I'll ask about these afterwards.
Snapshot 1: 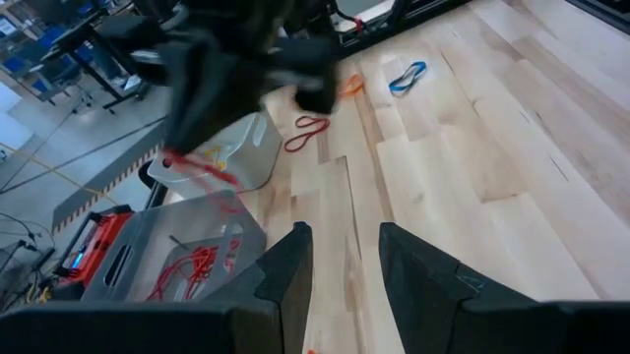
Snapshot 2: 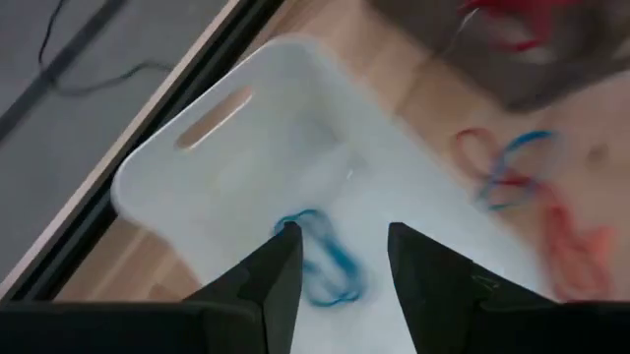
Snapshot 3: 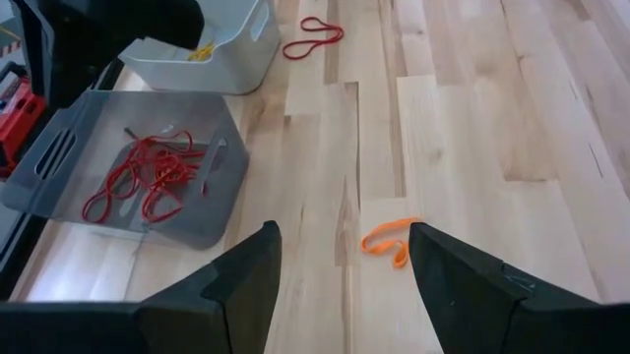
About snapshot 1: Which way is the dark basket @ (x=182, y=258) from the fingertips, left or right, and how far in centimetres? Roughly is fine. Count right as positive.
-21
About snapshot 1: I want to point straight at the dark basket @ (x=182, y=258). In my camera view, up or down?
down
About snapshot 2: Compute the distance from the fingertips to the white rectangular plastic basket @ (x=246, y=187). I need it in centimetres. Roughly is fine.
15
